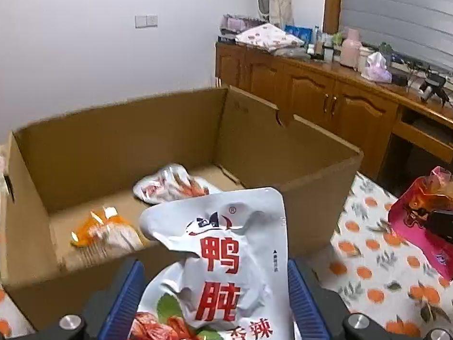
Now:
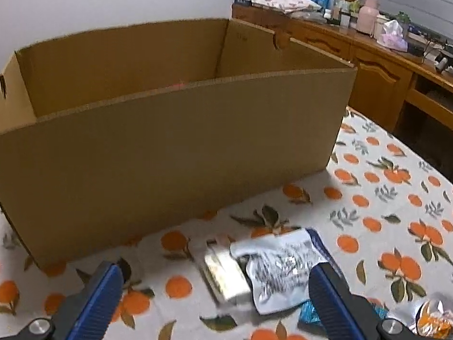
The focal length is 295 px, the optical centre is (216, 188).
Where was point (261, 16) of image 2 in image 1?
[245, 55]
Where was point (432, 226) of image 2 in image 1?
[430, 286]
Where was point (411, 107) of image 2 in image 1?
[398, 138]
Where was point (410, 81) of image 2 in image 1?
[396, 113]
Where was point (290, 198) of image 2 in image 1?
hidden
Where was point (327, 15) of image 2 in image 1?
[310, 50]
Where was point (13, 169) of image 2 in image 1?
[50, 306]
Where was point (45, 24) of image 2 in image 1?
[31, 67]
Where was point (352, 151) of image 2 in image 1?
[352, 218]
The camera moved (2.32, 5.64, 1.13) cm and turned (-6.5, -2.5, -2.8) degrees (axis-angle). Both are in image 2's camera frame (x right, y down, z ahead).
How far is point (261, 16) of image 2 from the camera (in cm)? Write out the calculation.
In image 1: (245, 55)
Lens distortion: too large to triangulate
Estimated depth: about 178.9 cm
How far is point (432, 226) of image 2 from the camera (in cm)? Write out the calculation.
In image 1: (430, 286)
Lens distortion: too large to triangulate
Estimated depth: about 25.5 cm
